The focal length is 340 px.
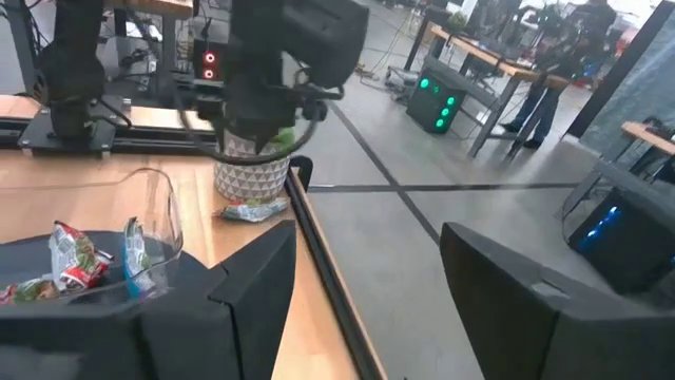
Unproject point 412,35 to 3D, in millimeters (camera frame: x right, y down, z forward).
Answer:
(1121, -2250, 5003)

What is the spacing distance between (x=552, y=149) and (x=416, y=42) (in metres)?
2.258

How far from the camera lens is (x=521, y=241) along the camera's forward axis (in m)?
2.383

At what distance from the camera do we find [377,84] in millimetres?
4507

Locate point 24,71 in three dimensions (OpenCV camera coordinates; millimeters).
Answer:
(-1454, -547, 1581)

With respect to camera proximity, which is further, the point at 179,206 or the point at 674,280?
the point at 674,280

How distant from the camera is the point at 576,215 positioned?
2.778 meters

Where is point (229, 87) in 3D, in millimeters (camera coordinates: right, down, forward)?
(-105, -100, 336)

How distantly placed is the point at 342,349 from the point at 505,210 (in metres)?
2.587

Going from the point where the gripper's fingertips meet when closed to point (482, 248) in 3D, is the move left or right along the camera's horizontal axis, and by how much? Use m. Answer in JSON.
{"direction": "right", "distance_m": 0.025}

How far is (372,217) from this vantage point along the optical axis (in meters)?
2.158

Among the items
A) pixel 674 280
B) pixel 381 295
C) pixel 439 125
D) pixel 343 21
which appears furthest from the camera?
pixel 439 125

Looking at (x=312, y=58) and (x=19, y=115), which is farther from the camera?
(x=19, y=115)

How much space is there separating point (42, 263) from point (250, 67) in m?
0.359

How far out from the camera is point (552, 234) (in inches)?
100.77

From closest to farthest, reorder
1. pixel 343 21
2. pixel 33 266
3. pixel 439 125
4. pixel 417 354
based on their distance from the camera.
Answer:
pixel 343 21 → pixel 33 266 → pixel 417 354 → pixel 439 125

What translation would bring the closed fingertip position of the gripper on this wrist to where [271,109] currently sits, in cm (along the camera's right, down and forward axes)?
(-7.3, -9.5, 22.2)

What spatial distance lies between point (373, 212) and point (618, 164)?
6.112 ft

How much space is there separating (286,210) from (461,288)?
550 millimetres

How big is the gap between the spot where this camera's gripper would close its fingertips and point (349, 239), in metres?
1.844

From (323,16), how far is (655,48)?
4.730m

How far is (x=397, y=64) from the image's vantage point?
16.207 ft

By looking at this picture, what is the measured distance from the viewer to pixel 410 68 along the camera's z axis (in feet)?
16.111

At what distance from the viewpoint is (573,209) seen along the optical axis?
108.67 inches

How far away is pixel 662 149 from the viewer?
2.051 metres

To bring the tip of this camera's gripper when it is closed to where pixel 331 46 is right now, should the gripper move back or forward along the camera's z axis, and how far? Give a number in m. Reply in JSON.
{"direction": "forward", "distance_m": 0.181}
